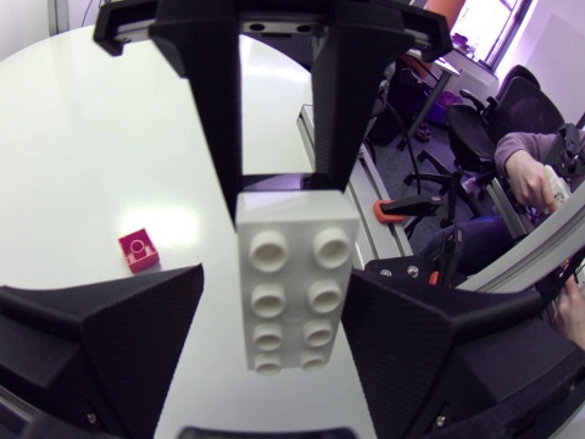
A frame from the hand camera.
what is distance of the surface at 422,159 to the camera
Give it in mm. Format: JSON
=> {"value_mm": 1767}
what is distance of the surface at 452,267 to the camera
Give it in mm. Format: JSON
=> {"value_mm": 268}
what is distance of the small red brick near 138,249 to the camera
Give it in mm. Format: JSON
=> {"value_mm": 237}
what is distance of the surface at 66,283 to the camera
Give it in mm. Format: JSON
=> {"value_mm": 198}
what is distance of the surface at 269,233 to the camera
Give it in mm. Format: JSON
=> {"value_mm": 81}
